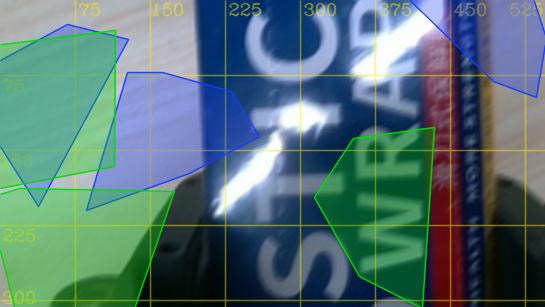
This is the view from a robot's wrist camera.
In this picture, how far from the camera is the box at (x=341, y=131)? 7.1 centimetres
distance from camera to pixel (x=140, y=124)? 13.3 centimetres
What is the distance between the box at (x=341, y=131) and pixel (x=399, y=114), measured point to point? 0.9 centimetres
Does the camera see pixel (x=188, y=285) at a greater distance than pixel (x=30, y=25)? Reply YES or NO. NO
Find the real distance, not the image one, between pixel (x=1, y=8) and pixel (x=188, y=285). 10.2 centimetres
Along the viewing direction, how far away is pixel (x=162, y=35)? 13.3 centimetres
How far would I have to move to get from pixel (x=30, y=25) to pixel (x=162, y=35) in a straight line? 3.4 centimetres
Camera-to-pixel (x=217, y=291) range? 7.4 centimetres
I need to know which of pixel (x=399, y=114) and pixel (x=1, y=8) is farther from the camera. Pixel (x=1, y=8)
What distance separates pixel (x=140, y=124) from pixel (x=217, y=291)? 7.1 centimetres
